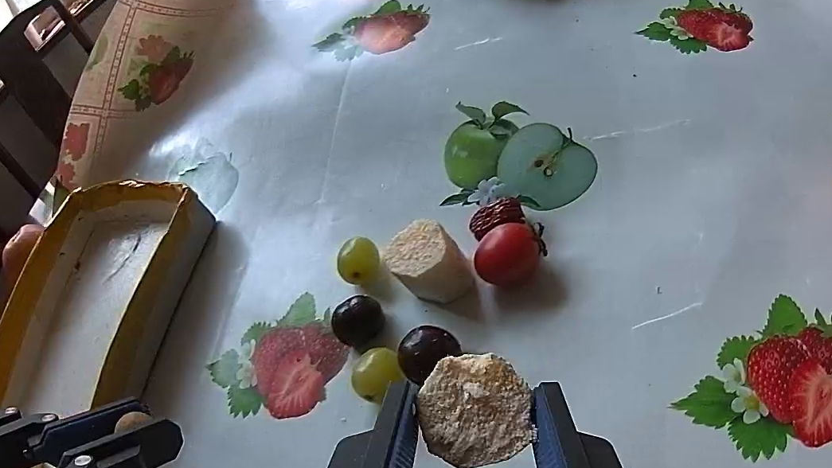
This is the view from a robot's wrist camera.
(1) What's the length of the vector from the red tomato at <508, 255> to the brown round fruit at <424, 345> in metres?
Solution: 0.058 metres
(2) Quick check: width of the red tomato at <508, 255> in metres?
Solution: Approximately 0.032 metres.
